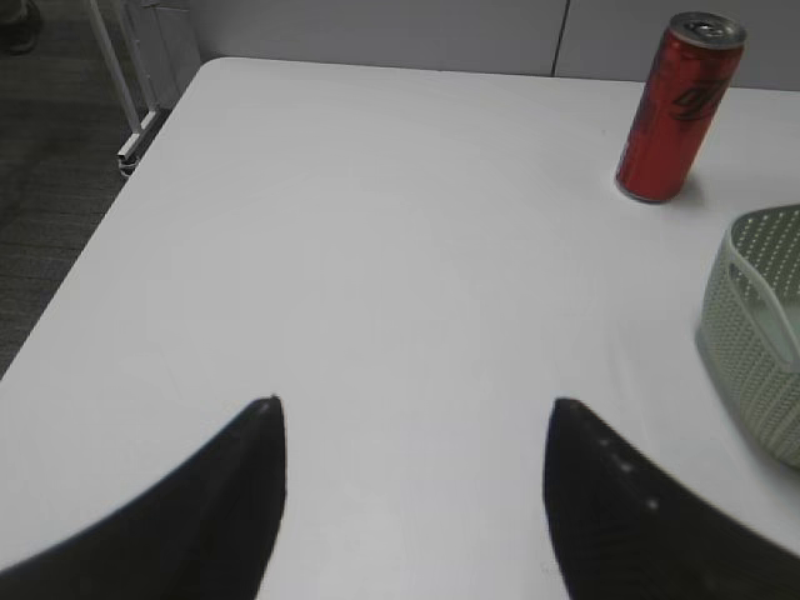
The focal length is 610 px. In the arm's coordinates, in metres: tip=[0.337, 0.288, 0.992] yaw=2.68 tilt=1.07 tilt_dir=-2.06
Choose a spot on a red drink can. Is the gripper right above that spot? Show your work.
Red drink can: at (698, 55)
Spot straight below the gripper: below the image
Offset right in the image ≈ 0.207 m
Offset up in the image ≈ 0.351 m
Image right, in the arm's axes = (cos(yaw), sin(yaw)) = (cos(2.68), sin(2.68)) = (-0.895, 0.445)
Image up, in the arm's axes = (-sin(yaw), cos(yaw)) = (-0.445, -0.895)
Move = offset right × image right + offset up × image up = 0.207 × (-0.895, 0.445) + 0.351 × (-0.445, -0.895) = (-0.341, -0.222) m
Goal = tip + move = (0.337, 0.288) + (-0.341, -0.222) = (-0.004, 0.066) m
Distance to move = √((-0.341)² + (-0.222)²) = 0.407 m
Lined up (within 0.02 m)? 0.407 ≥ 0.02, so no
